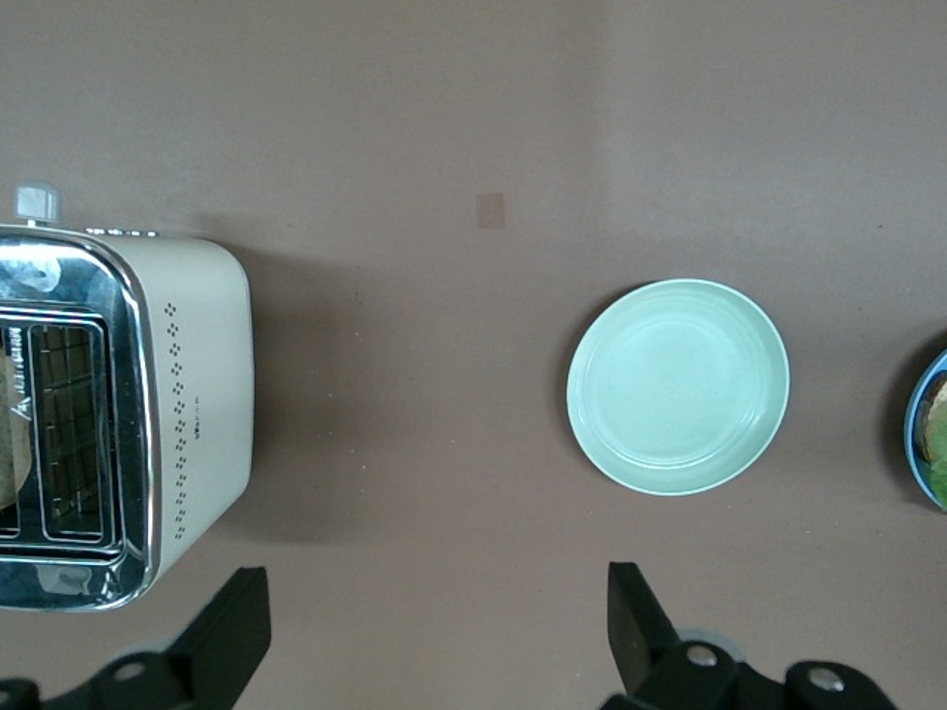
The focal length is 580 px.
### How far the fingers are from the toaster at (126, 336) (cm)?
Around 27.6 cm, I'd say.

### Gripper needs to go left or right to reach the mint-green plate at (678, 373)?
It's right for the mint-green plate at (678, 373).

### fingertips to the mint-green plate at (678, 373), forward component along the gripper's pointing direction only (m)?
0.363 m in the pointing direction.

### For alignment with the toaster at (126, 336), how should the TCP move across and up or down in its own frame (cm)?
It's 20.0 cm left and 6.1 cm up.

